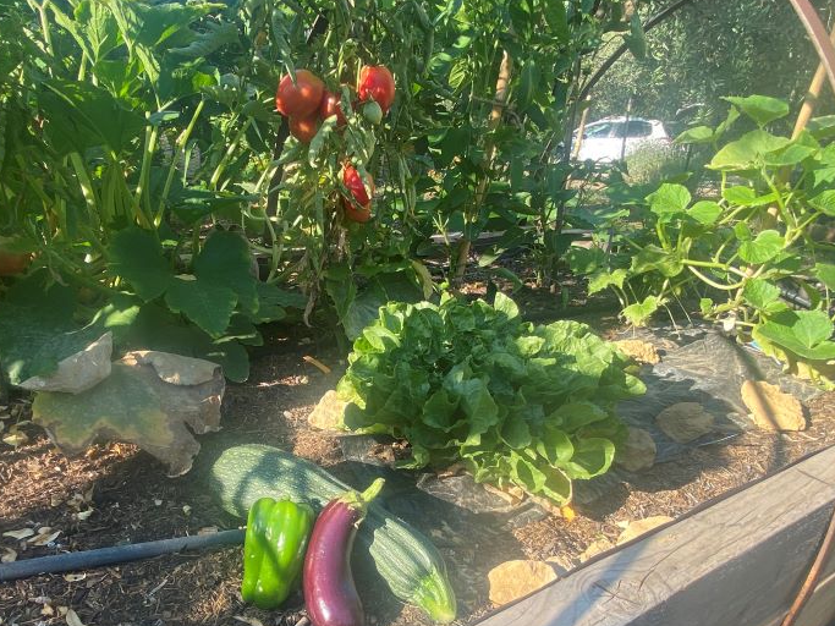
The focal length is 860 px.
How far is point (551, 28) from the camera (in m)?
1.294
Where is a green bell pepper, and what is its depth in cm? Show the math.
Location: (274, 549)
Opposite edges: (262, 607), (285, 501)
Size in the image = √((285 - 262)² + (607 - 501)²) = 108 px
True size ≈ 11.5 cm
Depth = focal length · true size / size in the image = 860 · 11.5 / 108 = 91.6 cm
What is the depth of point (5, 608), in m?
0.882
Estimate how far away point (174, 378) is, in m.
1.056
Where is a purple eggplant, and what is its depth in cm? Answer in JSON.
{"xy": [336, 571], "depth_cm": 90.6}
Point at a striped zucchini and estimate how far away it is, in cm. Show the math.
Location: (322, 487)
Opposite edges: (223, 452), (455, 602)
Size in the image = √((455 - 223)² + (602 - 452)²) = 276 px
True size ≈ 32.6 cm
Depth = focal length · true size / size in the image = 860 · 32.6 / 276 = 101.6 cm
